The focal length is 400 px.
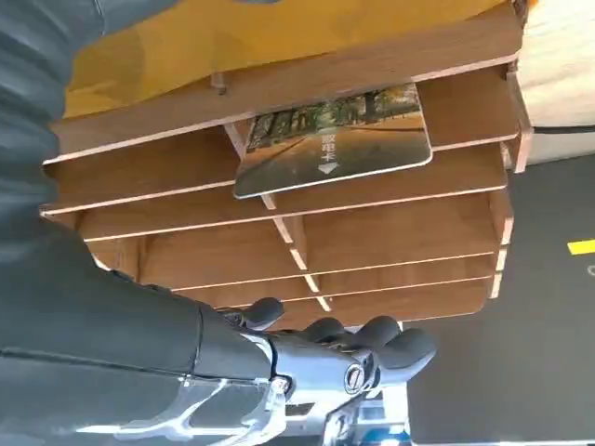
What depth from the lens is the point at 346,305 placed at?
0.829 feet

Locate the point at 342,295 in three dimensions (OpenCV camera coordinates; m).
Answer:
(0.029, 0.046, 0.253)

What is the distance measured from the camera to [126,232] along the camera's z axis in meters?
0.199

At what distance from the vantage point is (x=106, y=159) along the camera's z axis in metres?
0.185

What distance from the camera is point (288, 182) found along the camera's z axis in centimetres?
10.8

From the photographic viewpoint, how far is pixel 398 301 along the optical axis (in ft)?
0.803

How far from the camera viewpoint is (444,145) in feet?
0.464

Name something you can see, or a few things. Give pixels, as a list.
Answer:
- card (335, 139)
- box (382, 228)

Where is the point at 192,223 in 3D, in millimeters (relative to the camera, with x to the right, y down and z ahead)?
(-48, 0, 191)

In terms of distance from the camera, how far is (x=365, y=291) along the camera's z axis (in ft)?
0.764

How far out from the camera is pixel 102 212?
0.206m
